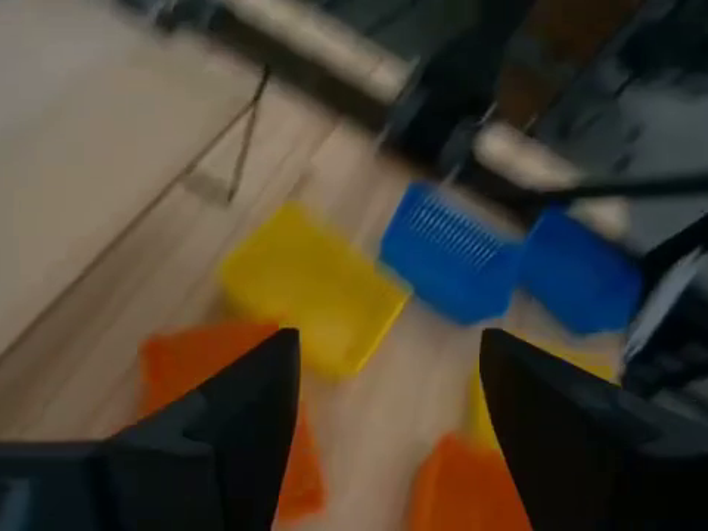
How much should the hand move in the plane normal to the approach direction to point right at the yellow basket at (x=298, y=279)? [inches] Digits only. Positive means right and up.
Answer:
(-2.7, -4.9)
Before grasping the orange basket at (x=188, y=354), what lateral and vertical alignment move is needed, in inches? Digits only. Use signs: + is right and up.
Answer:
(-5.6, -5.5)
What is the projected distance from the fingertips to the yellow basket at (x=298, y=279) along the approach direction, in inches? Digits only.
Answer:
14.6
